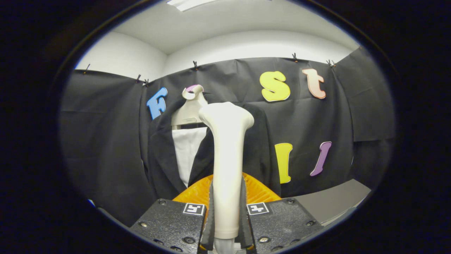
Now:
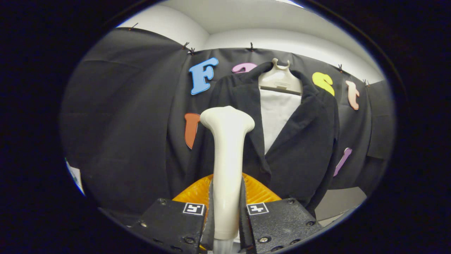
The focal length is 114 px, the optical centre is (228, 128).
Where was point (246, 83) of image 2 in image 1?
[158, 130]
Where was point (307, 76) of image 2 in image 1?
[252, 80]
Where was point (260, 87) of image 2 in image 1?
[174, 127]
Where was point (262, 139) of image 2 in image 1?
[178, 176]
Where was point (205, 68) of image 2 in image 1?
[158, 100]
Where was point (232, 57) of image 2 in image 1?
[179, 82]
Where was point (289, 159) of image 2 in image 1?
hidden
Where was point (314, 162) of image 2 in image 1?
hidden
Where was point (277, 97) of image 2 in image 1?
[185, 136]
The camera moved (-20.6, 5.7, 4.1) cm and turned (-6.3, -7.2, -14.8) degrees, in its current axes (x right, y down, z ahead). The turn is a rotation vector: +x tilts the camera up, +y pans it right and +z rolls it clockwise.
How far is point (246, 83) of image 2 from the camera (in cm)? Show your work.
In image 1: (158, 130)
Lens distortion: too large to triangulate
Depth ≈ 27.3 cm
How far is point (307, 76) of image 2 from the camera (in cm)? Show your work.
In image 1: (252, 80)
Lens distortion: too large to triangulate
Depth ≈ 56.4 cm
